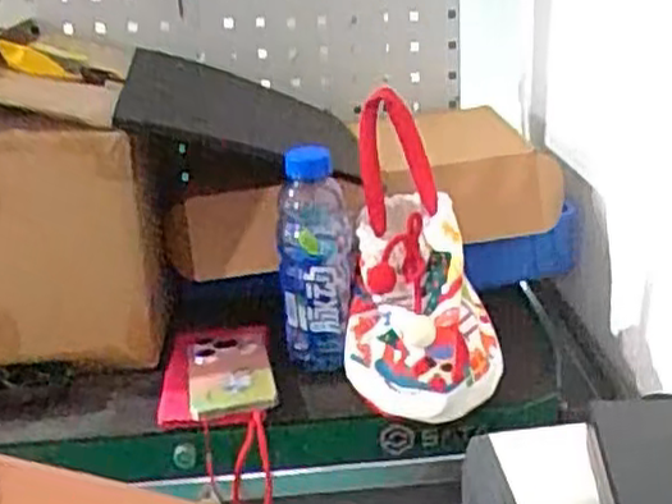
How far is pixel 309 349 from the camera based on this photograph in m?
0.815

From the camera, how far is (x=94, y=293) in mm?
829

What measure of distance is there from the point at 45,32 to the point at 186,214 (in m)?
0.348

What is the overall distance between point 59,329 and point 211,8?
447mm

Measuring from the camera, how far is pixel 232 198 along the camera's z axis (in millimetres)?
858

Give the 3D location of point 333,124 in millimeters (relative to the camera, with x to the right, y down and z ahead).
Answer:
(-2, -142, 986)

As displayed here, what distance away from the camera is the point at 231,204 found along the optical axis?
86.0cm

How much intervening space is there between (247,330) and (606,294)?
0.416 metres

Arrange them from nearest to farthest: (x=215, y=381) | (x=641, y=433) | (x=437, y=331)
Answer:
(x=641, y=433) → (x=437, y=331) → (x=215, y=381)

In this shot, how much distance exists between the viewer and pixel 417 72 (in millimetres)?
1125

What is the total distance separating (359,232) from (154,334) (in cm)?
22.2

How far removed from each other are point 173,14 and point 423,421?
60.9cm

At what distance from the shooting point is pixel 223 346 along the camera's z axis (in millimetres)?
853

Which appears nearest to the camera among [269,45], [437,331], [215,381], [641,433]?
[641,433]

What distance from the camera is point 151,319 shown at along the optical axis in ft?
2.750

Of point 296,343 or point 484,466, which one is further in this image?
point 296,343

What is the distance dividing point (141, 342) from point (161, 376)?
4.1 cm

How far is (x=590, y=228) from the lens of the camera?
944mm

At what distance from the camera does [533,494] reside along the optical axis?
58.6cm

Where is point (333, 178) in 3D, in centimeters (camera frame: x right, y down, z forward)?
(-0.2, -6.6, 78.8)

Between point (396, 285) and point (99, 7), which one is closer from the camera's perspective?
point (396, 285)

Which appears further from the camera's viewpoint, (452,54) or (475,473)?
(452,54)

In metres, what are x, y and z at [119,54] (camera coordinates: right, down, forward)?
(-0.263, -0.242, 1.105)
